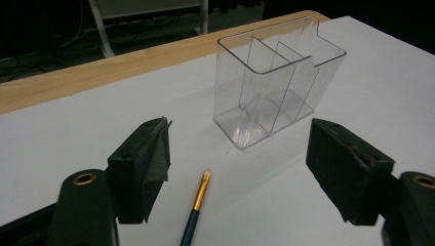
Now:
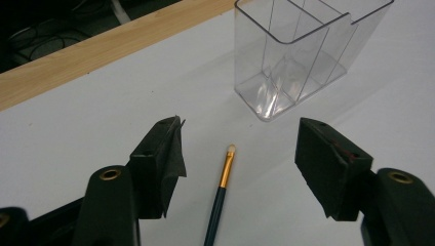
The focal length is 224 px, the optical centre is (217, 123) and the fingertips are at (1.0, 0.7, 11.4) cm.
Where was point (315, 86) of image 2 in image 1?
[286, 121]
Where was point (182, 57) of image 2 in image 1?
[165, 89]
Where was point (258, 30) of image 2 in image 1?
[236, 62]
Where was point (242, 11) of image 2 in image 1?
[224, 47]
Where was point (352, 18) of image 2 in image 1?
[314, 62]
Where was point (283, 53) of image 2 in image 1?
[257, 90]
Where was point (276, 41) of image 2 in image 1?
[252, 72]
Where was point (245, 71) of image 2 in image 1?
[224, 104]
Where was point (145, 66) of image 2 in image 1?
[129, 93]
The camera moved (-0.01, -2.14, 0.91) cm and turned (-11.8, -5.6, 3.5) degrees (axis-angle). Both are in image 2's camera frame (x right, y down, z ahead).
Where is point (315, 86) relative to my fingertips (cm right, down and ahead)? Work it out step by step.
In image 1: (286, 121)
Lens distortion: small
Without the rotation = (286, 121) rotated by (11.8, 5.6, -3.5) degrees = (311, 68)
Parallax in y = 68 − 86 = -18 px
Pixels from centre = 68 − 123 = -55 px
Depth = (focal length × move down − pixels from centre × move ahead) ÷ parallax = (224 × (-2.14) − (-55) × 0.91) ÷ (-18) = (-479.36 − (-50.05)) ÷ (-18) = -429.31 ÷ (-18) = 23.9 cm
Right of the camera = (x − centre x) × depth ÷ focal length = (315 − 217) × 23.9 ÷ 224 = 10.5 cm
Down from the camera = (y − centre y) × depth ÷ focal length = (86 − 123) × 23.9 ÷ 224 = -3.9 cm
From the fingertips = (right, down, depth) − fingertips = (10.5, -3.9, 23.9) − (1.0, 0.7, 11.4) = (9.5, -4.6, 12.5) cm
Would the fingertips close on that exact spot? no
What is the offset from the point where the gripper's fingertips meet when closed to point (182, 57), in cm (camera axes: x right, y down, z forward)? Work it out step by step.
In image 1: (165, 89)
Lens distortion: small
Without the rotation = (165, 89) rotated by (11.8, 5.6, -3.5) degrees = (182, 43)
Parallax in y = 43 − 57 = -14 px
Pixels from centre = 43 − 123 = -80 px
Depth = (focal length × move down − pixels from centre × move ahead) ÷ parallax = (224 × (-2.14) − (-80) × 0.91) ÷ (-14) = (-479.36 − (-72.8)) ÷ (-14) = -406.56 ÷ (-14) = 29.0 cm
Right of the camera ≈ -4.7 cm
Down from the camera ≈ -8.5 cm
From the fingertips = (right, down, depth) − fingertips = (-4.7, -8.5, 29.0) − (1.0, 0.7, 11.4) = (-5.7, -9.2, 17.6) cm
Would the fingertips close on that exact spot? no
